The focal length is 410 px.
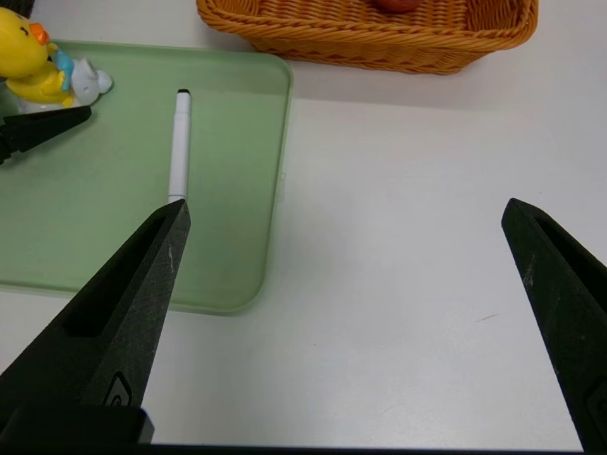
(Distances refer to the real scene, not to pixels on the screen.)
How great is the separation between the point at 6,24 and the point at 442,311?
43.2cm

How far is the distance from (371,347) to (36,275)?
31.6cm

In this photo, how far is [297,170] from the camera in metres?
0.405

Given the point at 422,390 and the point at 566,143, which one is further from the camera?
the point at 566,143

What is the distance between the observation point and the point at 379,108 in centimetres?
42.1

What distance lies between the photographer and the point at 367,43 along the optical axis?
382mm

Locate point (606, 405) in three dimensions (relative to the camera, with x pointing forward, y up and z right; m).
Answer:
(0.070, -0.031, 0.053)

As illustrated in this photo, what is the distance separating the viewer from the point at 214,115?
0.425 metres

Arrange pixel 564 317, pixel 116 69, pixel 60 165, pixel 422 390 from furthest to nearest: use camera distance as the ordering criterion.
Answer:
pixel 116 69
pixel 60 165
pixel 422 390
pixel 564 317

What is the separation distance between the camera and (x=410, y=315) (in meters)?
0.360

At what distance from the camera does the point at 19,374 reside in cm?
6.4

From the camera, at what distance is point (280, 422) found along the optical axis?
0.341m

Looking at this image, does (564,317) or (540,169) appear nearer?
(564,317)

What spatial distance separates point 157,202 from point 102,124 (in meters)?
0.110

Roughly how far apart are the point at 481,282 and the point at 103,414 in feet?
1.191

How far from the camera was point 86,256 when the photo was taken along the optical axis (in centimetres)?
38.8

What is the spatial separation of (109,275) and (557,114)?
0.459 metres

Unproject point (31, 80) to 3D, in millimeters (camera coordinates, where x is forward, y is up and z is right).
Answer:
(375, 134, -248)

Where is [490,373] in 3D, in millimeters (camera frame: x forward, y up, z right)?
(343, -124, 159)

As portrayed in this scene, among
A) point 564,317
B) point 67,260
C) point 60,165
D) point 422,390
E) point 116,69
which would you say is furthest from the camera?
point 116,69

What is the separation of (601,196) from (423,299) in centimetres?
20.2

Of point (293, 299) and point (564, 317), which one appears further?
point (293, 299)

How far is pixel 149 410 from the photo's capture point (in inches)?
13.71
